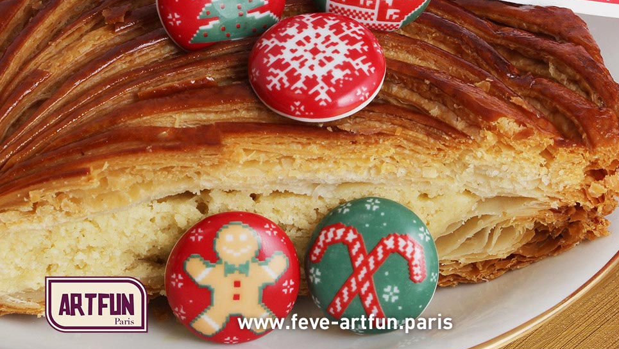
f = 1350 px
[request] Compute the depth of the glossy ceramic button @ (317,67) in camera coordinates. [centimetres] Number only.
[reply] 24.7
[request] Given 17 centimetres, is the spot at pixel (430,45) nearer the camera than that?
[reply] no
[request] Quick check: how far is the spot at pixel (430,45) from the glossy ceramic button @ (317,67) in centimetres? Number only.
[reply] 3.0
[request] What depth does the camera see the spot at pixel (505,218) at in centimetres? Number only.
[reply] 26.2
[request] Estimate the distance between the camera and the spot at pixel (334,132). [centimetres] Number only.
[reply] 25.0
